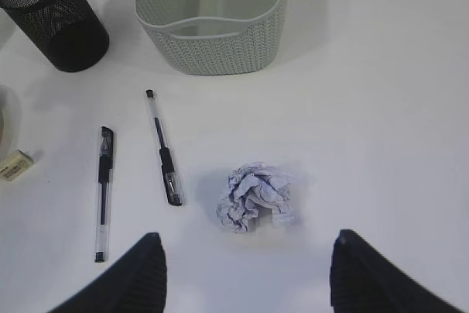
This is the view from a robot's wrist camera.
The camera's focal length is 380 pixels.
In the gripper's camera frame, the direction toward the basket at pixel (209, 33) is up.
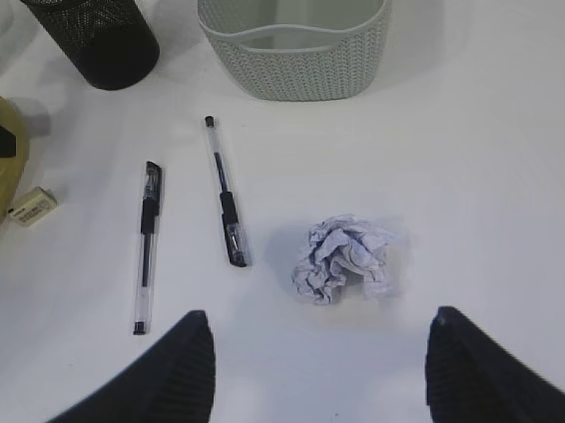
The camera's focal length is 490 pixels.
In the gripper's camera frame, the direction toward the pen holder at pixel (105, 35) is up.
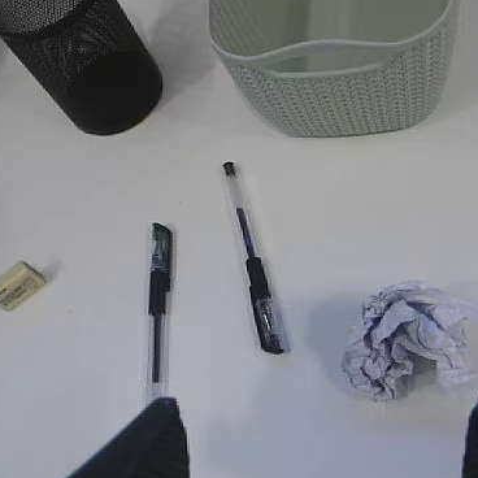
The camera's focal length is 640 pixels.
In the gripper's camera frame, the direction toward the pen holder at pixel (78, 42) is up.
